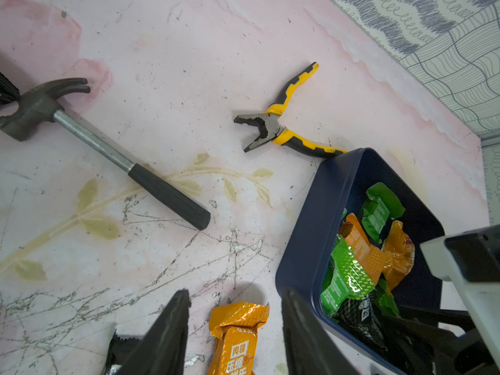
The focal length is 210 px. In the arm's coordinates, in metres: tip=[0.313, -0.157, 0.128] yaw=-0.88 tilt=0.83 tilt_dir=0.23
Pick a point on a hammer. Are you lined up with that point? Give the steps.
Hammer: pixel (38, 108)
Going straight down, the gripper lands at: (183, 271)
Error right in the picture ≈ -0.116 m
Error up in the picture ≈ 0.114 m
Picture right, in the arm's axes = (cos(yaw), sin(yaw)) = (cos(-0.88), sin(-0.88)) = (0.637, -0.771)
Picture up, in the arm's axes = (-sin(yaw), cos(yaw)) = (0.771, 0.637)
Move = error right × picture right + error up × picture up = -0.116 × (0.637, -0.771) + 0.114 × (0.771, 0.637) = (0.014, 0.162) m
New position = tip + move = (0.313, -0.157) + (0.014, 0.162) = (0.327, 0.005) m
Distance to move = √(0.014² + 0.162²) = 0.163 m
Lined up (within 0.02 m)? 0.163 ≥ 0.02, so no
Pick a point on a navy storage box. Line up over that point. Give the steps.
Navy storage box: pixel (347, 173)
Going straight down, the gripper lands at: (183, 271)
Error right in the picture ≈ 0.162 m
Error up in the picture ≈ 0.091 m
Picture right, in the arm's axes = (cos(yaw), sin(yaw)) = (cos(-0.88), sin(-0.88)) = (0.637, -0.771)
Picture up, in the arm's axes = (-sin(yaw), cos(yaw)) = (0.771, 0.637)
Move = error right × picture right + error up × picture up = 0.162 × (0.637, -0.771) + 0.091 × (0.771, 0.637) = (0.173, -0.067) m
New position = tip + move = (0.313, -0.157) + (0.173, -0.067) = (0.486, -0.224) m
Distance to move = √(0.173² + (-0.067)²) = 0.186 m
Lined up before the move (within 0.02 m)? 0.186 ≥ 0.02, so no
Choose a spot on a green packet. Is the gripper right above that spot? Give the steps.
Green packet: pixel (347, 282)
Going straight down, the gripper lands at: (183, 271)
Error right in the picture ≈ 0.153 m
Error up in the picture ≈ -0.013 m
Picture right, in the arm's axes = (cos(yaw), sin(yaw)) = (cos(-0.88), sin(-0.88)) = (0.637, -0.771)
Picture up, in the arm's axes = (-sin(yaw), cos(yaw)) = (0.771, 0.637)
Move = error right × picture right + error up × picture up = 0.153 × (0.637, -0.771) + (-0.013) × (0.771, 0.637) = (0.087, -0.126) m
New position = tip + move = (0.313, -0.157) + (0.087, -0.126) = (0.400, -0.283) m
Distance to move = √(0.087² + (-0.126)²) = 0.153 m
Lined up (within 0.02 m)? 0.153 ≥ 0.02, so no
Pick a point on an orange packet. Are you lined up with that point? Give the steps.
Orange packet: pixel (397, 247)
Going straight down, the gripper lands at: (183, 271)
Error right in the picture ≈ 0.295 m
Error up in the picture ≈ 0.013 m
Picture right, in the arm's axes = (cos(yaw), sin(yaw)) = (cos(-0.88), sin(-0.88)) = (0.637, -0.771)
Picture up, in the arm's axes = (-sin(yaw), cos(yaw)) = (0.771, 0.637)
Move = error right × picture right + error up × picture up = 0.295 × (0.637, -0.771) + 0.013 × (0.771, 0.637) = (0.198, -0.219) m
New position = tip + move = (0.313, -0.157) + (0.198, -0.219) = (0.511, -0.376) m
Distance to move = √(0.198² + (-0.219)²) = 0.295 m
Lined up (within 0.02 m)? 0.295 ≥ 0.02, so no
